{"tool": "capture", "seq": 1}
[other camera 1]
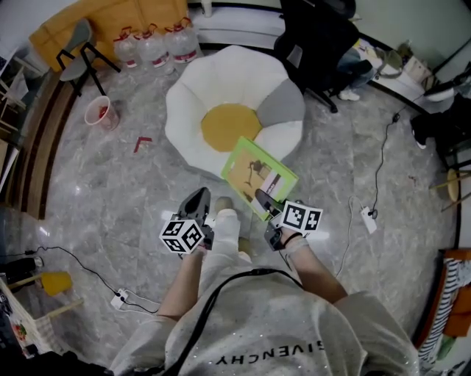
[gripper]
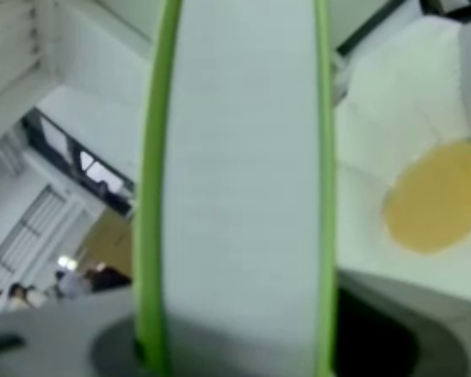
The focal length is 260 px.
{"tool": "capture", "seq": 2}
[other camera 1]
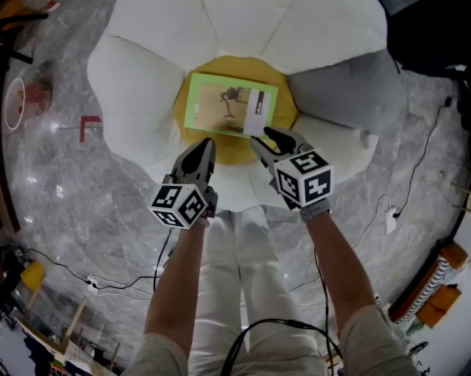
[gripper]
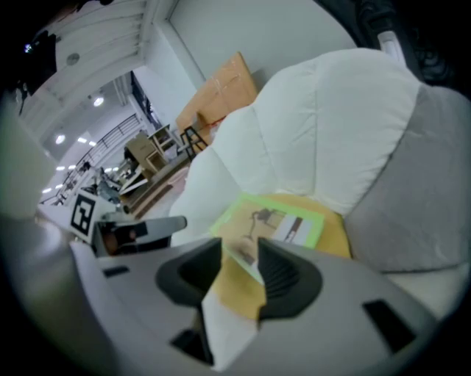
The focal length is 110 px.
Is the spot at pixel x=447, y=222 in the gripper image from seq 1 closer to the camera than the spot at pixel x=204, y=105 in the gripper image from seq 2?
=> Yes
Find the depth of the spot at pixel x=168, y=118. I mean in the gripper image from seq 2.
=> Approximately 2.38 m
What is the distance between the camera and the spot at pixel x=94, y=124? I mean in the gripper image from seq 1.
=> Approximately 3.23 m
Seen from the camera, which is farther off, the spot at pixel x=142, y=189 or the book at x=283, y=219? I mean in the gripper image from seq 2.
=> The spot at pixel x=142, y=189
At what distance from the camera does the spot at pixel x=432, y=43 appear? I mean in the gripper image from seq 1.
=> Approximately 0.49 m
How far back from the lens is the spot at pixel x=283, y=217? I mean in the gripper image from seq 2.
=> Approximately 0.22 m
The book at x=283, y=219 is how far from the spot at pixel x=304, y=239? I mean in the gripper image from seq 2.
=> Approximately 0.06 m
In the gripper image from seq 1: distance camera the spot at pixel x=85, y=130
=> Approximately 3.46 m
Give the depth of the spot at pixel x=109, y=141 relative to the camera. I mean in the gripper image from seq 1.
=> Approximately 3.36 m
